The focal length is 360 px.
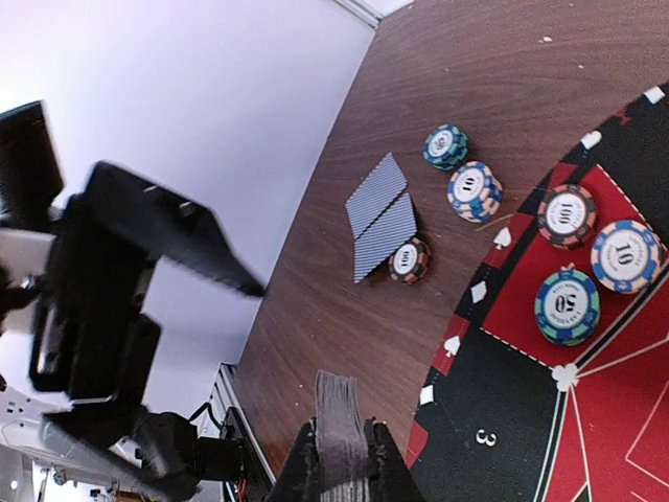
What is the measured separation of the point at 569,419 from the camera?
0.15 metres

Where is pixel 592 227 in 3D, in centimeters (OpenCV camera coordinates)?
(14.6, -1.2, 17.0)

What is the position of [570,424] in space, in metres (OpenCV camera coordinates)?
(0.126, 0.096, 0.149)

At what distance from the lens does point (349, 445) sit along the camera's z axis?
0.08 m

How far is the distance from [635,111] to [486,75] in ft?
0.53

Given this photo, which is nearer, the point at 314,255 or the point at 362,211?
the point at 362,211

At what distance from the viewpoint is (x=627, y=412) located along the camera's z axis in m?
0.12

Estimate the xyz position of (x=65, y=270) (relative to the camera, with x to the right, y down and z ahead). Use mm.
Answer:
(-111, 9, 114)

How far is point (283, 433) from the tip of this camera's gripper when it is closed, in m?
0.34

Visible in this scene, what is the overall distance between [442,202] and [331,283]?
0.16 m

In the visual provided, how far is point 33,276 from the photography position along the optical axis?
0.386 feet

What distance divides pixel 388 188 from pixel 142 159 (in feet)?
1.24

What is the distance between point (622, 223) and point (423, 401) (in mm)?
180

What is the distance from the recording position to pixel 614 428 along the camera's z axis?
0.13 meters

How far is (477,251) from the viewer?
250 millimetres

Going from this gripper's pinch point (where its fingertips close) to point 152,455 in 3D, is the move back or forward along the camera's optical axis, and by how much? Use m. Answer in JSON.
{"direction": "forward", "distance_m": 0.037}

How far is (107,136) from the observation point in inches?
17.36

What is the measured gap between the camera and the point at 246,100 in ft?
1.74

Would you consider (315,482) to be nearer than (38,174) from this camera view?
Yes

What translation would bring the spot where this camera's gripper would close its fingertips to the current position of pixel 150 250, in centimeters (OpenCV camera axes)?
(-6.6, -5.4, 1.6)

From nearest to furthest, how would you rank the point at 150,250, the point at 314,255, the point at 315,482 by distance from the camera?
the point at 315,482, the point at 150,250, the point at 314,255

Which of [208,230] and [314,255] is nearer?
[208,230]

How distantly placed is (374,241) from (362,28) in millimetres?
484

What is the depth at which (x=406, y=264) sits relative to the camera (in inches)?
11.62

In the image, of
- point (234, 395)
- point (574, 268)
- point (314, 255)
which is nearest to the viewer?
point (574, 268)

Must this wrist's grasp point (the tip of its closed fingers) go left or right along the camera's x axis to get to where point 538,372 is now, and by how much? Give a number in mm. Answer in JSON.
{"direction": "right", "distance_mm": 115}

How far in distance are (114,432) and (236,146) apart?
480 millimetres
